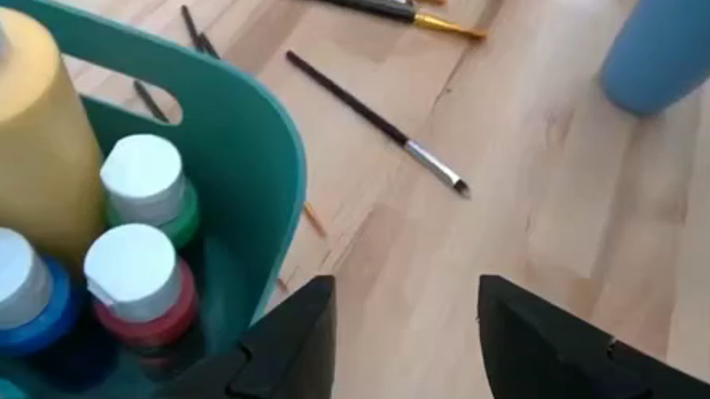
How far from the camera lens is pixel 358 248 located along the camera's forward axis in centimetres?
29.2

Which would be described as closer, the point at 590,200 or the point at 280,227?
the point at 280,227

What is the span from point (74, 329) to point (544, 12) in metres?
0.410

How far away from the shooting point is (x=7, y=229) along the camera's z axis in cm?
16.1

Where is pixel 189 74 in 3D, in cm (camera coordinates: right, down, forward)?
(-6.1, -4.6, 19.2)

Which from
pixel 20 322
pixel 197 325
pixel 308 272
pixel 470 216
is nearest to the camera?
pixel 20 322

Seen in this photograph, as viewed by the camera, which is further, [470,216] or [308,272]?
[470,216]

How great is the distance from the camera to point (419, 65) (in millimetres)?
375

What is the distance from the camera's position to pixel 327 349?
9.3cm

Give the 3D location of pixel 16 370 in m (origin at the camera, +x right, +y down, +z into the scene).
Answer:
(-0.137, 0.070, 0.210)

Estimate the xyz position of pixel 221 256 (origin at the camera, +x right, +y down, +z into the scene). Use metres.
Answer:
(-0.067, 0.029, 0.263)

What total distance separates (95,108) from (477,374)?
0.219m

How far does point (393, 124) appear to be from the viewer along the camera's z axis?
0.343 metres

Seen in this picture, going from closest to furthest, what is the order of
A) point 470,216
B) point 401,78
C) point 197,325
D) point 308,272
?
point 197,325 → point 308,272 → point 470,216 → point 401,78

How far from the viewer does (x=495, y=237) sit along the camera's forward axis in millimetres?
310

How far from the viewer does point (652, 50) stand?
343 millimetres

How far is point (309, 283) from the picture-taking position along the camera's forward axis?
0.337 ft

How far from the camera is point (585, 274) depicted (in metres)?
0.307

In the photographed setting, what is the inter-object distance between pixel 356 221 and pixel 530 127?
0.149 meters

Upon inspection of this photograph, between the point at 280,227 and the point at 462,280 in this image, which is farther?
the point at 462,280

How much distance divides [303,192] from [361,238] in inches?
5.11

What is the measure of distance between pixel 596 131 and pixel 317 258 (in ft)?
0.743

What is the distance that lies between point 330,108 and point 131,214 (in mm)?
182
